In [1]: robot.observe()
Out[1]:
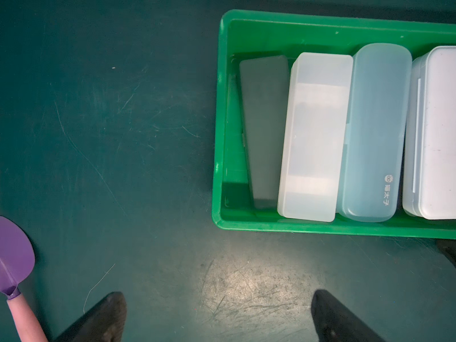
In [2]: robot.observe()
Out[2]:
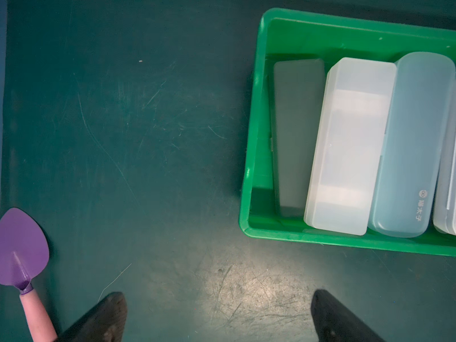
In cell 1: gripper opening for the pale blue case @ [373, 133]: 3.0 inches
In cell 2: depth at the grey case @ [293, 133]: 10.3 inches
